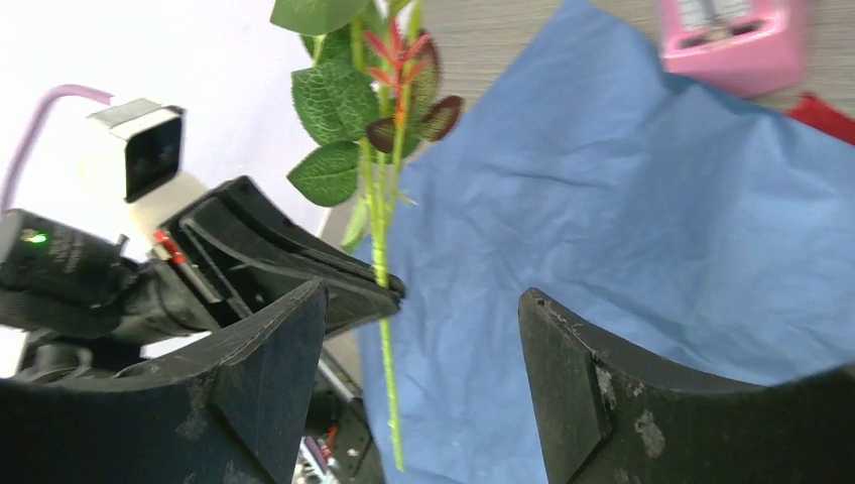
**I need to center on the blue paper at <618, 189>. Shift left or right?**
right

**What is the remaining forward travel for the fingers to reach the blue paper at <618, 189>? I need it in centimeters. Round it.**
22

